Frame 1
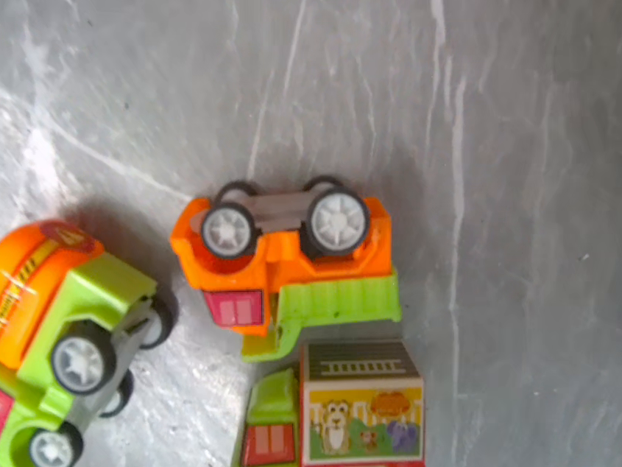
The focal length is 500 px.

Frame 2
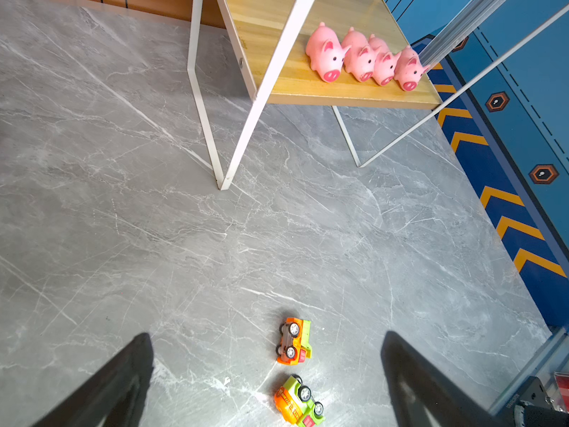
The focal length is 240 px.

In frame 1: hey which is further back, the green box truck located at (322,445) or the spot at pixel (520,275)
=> The spot at pixel (520,275)
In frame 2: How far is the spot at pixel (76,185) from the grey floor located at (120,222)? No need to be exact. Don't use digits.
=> Sixty-one millimetres
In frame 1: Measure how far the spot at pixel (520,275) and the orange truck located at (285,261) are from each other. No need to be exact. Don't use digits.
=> Seventy-two millimetres
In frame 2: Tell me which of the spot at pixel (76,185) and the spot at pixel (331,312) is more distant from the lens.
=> The spot at pixel (331,312)
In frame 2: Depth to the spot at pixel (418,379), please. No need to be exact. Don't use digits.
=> Eighty millimetres
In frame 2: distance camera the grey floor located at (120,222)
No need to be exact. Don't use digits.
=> Two hundred fifty-nine millimetres
